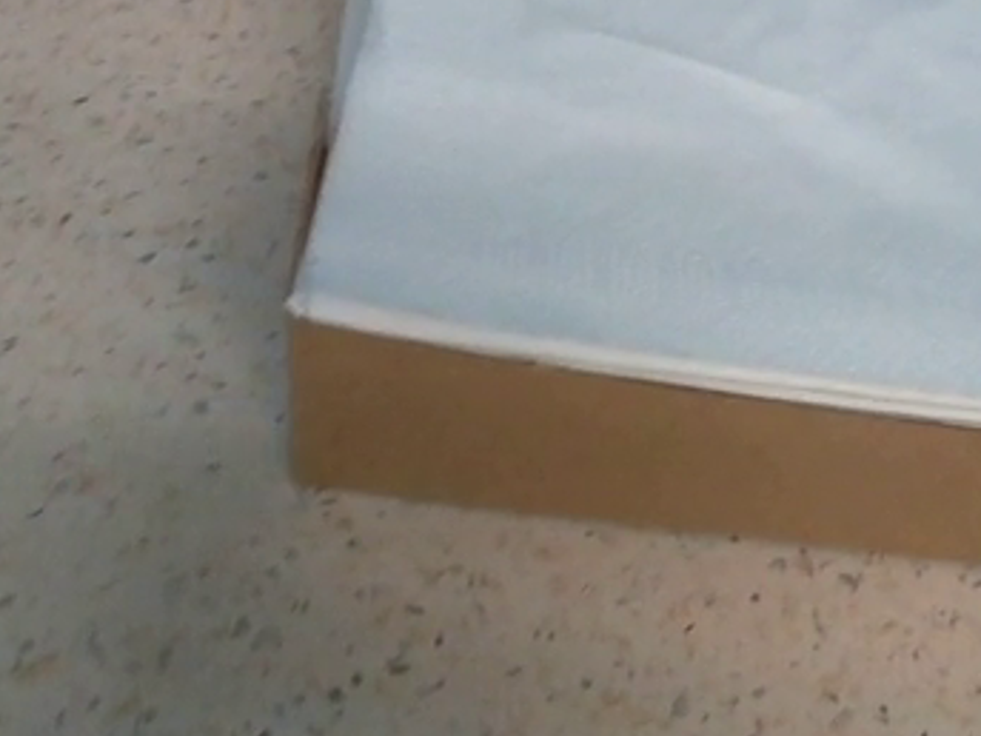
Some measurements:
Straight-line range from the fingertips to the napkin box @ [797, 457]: twelve centimetres.
